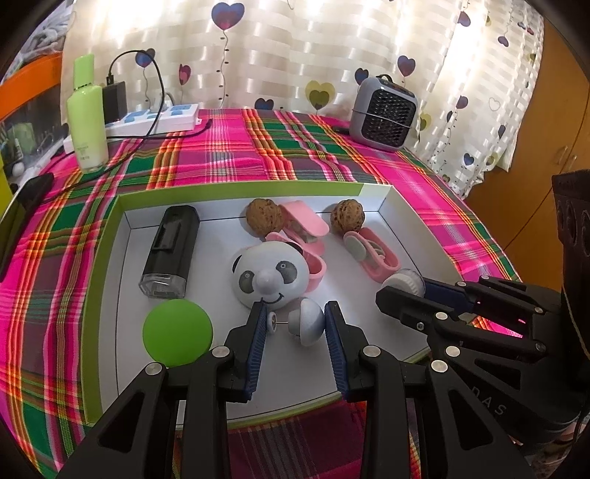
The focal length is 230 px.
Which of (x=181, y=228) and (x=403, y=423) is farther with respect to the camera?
(x=181, y=228)

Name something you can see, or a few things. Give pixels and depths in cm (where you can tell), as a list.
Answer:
- phone [22, 206]
- pin [306, 326]: 10.8 cm
- green bottle [87, 114]
- panda toy [271, 275]: 12.2 cm
- green-capped jar [178, 334]: 8.4 cm
- charger [115, 102]

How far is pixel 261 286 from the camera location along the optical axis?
120 mm

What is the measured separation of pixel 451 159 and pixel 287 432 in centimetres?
96.7

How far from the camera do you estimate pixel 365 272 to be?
17.0 cm

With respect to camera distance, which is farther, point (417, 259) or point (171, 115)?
point (171, 115)

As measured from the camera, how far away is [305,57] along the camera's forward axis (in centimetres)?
36.1

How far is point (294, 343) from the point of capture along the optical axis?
12.4 centimetres

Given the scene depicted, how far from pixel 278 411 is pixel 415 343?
10.4cm

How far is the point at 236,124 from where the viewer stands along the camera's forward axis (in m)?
0.323

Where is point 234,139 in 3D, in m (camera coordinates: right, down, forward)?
(-0.083, -0.152, 0.278)

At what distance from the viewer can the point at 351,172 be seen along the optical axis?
0.269 meters

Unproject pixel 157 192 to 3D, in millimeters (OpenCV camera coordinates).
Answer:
(-97, -41, 135)

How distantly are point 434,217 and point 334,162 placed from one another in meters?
0.153

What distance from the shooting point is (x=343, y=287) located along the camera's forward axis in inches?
6.18

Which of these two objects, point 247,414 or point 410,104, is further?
point 410,104

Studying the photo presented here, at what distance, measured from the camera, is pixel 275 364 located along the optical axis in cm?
11.3

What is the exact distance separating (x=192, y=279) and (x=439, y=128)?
77.1cm
